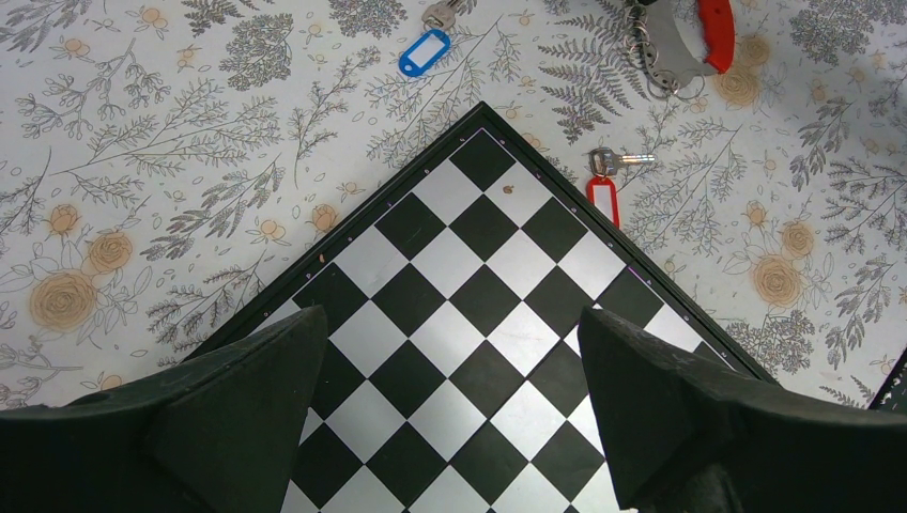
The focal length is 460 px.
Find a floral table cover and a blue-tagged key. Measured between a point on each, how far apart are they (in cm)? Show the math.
Floral table cover: pixel (212, 120), depth ≈ 33.4 cm
Blue-tagged key: pixel (429, 48), depth ≈ 36.3 cm
Difference across the image ≈ 17.0 cm
Depth difference = 36.3 - 33.4 = 2.9 cm
Straight-line distance = √(difference across the image² + depth difference²) = √(17.0² + 2.9²) = 17.2 cm
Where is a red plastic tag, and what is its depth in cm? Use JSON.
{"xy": [602, 200], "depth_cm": 35.1}
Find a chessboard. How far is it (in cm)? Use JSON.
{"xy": [455, 277], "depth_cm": 30.7}
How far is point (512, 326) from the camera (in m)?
0.303
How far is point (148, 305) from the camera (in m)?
0.302
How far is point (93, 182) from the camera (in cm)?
31.5
